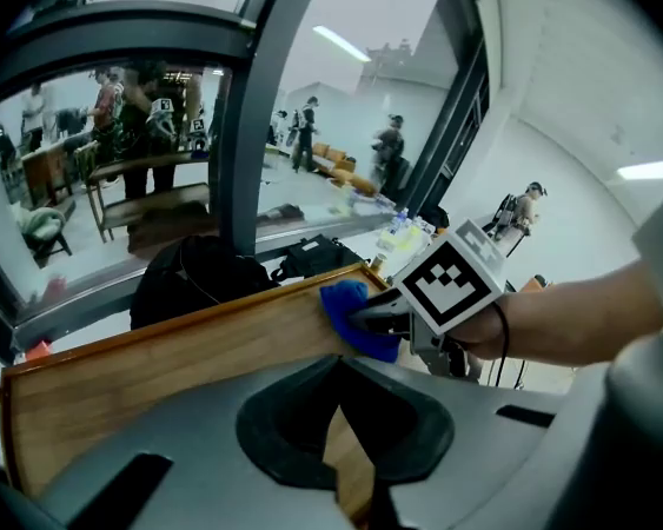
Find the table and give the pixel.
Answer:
(156,366)

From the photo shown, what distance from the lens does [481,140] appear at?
1.577 metres

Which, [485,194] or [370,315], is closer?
[370,315]

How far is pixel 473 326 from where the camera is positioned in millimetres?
118

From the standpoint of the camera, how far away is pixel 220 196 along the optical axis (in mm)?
463

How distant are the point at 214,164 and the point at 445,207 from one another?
265.6 centimetres

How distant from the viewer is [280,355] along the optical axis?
19.2 centimetres

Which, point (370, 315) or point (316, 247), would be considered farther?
point (316, 247)

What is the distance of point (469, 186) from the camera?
75.22 inches

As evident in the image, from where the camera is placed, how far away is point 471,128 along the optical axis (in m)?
1.464

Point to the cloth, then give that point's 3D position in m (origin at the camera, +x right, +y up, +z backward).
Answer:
(344, 307), at (0.018, -0.061, -0.247)

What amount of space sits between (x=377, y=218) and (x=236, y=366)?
1386 mm

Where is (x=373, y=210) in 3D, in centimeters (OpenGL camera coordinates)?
(35.7, 46.5, -144.4)

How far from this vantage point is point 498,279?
3.99 inches

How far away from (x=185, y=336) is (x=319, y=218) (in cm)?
94.8

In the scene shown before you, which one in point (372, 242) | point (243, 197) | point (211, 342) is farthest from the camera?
point (372, 242)

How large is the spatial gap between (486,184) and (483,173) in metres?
0.148

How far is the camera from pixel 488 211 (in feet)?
6.255

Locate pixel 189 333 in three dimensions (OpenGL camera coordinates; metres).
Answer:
(-0.163, -0.077, -0.163)
